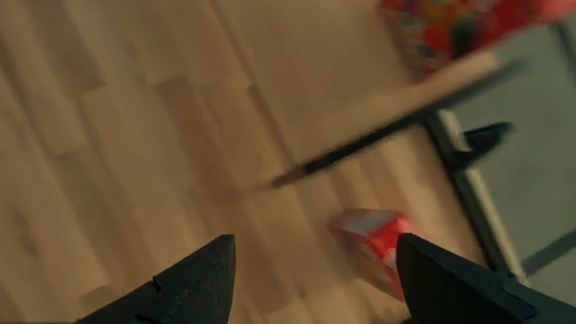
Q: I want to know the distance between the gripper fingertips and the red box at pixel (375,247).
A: Around 21.1 cm, I'd say.
